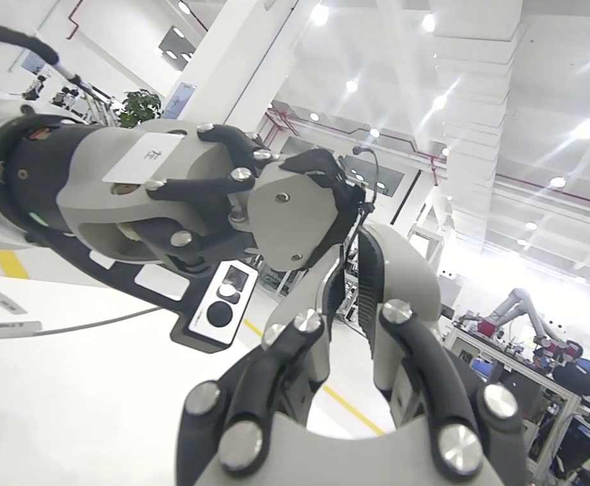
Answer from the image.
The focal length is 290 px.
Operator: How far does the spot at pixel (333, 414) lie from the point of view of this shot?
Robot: Close to 2.036 m.
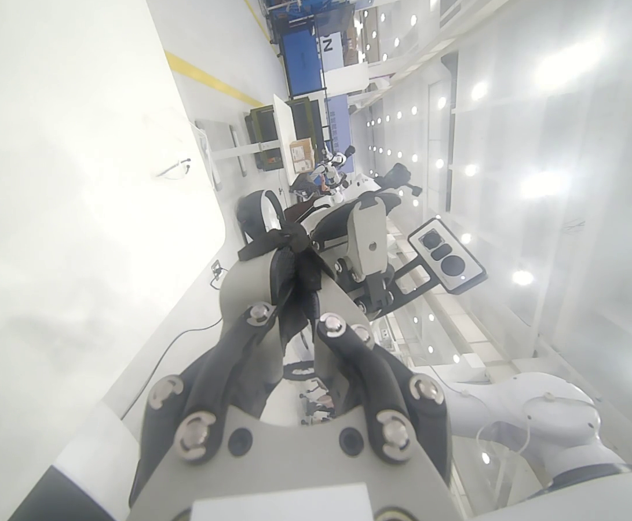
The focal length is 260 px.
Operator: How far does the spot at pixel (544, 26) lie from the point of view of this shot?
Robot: Close to 3.558 m.
